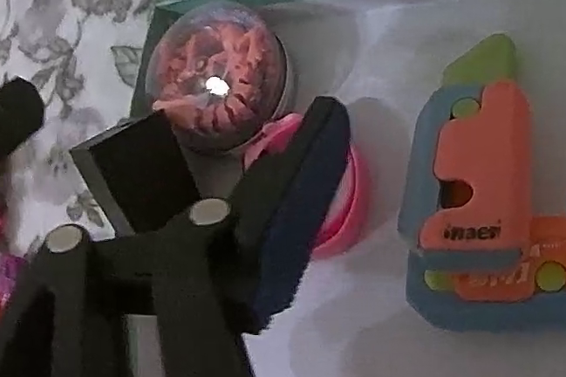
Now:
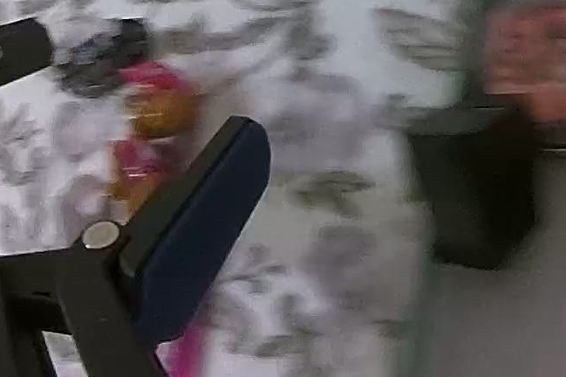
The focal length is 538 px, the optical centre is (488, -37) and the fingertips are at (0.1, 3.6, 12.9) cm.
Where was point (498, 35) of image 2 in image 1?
[163, 59]
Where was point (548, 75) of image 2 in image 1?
[195, 89]
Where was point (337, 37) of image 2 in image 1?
[85, 76]
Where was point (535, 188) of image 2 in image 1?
[199, 188]
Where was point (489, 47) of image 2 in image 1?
[157, 71]
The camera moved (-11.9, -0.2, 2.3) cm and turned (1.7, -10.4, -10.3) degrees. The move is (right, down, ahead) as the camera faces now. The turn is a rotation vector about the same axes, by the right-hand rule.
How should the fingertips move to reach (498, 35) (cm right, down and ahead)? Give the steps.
In image 1: (163, 59)
Lens distortion: too large to triangulate
Estimated depth ≈ 21.3 cm
Right of the camera = (x − centre x) × depth ÷ focal length = (498 − 488) × 21.3 ÷ 538 = 0.4 cm
Down from the camera = (y − centre y) × depth ÷ focal length = (35 − (-37)) × 21.3 ÷ 538 = 2.9 cm
Offset = (right, down, depth) − fingertips = (0.4, 2.9, 21.3) − (0.1, 3.6, 12.9) = (0.3, -0.7, 8.4) cm
Between the fingers? no
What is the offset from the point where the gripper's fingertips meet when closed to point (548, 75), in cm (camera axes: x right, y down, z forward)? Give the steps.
In image 1: (195, 89)
Lens distortion: too large to triangulate
Estimated depth ≈ 19.8 cm
Right of the camera = (x − centre x) × depth ÷ focal length = (548 − 488) × 19.8 ÷ 538 = 2.2 cm
Down from the camera = (y − centre y) × depth ÷ focal length = (75 − (-37)) × 19.8 ÷ 538 = 4.1 cm
Offset = (right, down, depth) − fingertips = (2.2, 4.1, 19.8) − (0.1, 3.6, 12.9) = (2.1, 0.5, 6.9) cm
Between the fingers? no
